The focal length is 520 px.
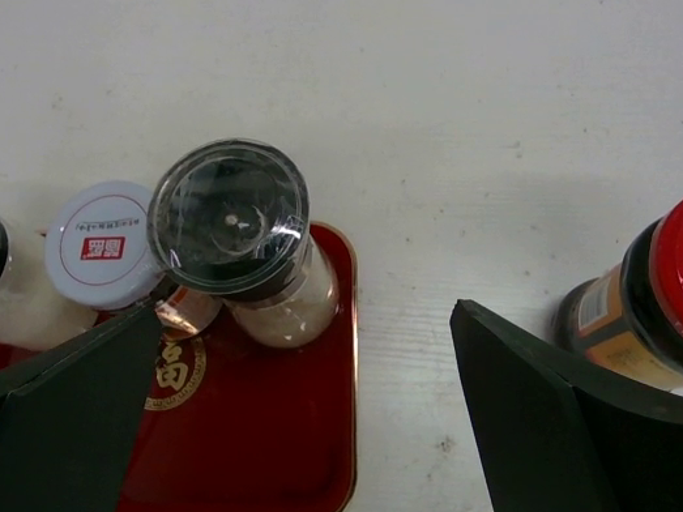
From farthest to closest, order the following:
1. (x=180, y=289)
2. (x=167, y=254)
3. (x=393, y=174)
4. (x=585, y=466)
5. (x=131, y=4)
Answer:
1. (x=131, y=4)
2. (x=393, y=174)
3. (x=180, y=289)
4. (x=167, y=254)
5. (x=585, y=466)

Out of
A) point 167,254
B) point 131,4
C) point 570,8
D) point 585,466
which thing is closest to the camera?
point 585,466

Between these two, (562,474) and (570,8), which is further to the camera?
(570,8)

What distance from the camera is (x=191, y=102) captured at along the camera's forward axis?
0.371 metres

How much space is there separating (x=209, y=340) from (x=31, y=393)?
0.228m

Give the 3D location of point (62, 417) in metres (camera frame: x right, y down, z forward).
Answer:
(-0.052, 0.030, 0.093)

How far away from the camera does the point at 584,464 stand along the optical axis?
7.6 cm

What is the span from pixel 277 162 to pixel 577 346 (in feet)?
0.558

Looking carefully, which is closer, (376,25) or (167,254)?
(167,254)

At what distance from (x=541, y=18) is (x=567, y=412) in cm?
36.3

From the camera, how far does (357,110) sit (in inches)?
14.00

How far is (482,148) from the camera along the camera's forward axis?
337mm

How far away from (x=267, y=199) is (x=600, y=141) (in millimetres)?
246

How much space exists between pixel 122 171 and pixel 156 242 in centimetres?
19.7

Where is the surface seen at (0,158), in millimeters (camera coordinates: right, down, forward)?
(-255, -73, 370)

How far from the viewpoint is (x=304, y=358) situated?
299mm

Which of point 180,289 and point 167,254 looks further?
point 180,289

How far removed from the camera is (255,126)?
0.359 m

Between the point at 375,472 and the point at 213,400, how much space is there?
0.100m

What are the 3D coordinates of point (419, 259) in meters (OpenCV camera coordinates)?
(0.047, 0.002, 0.316)

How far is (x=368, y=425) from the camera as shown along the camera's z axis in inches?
11.27

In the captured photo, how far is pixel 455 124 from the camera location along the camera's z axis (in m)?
0.345

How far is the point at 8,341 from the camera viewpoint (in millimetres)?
280
